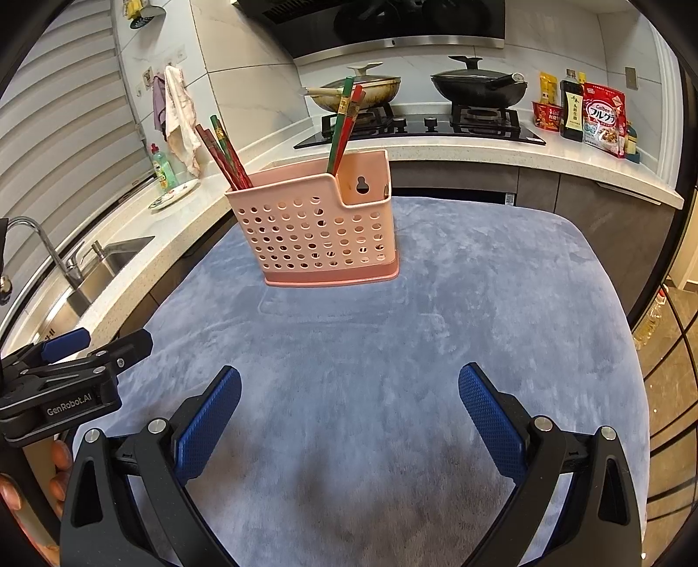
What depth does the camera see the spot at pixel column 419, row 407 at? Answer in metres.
0.213 m
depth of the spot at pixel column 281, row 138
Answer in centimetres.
91.3 cm
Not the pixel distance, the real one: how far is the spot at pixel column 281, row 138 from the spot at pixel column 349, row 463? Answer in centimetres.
107.4 cm
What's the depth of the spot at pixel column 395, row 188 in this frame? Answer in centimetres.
67.6 cm
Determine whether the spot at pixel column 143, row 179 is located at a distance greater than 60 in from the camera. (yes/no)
no
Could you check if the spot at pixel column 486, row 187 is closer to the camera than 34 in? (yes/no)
yes
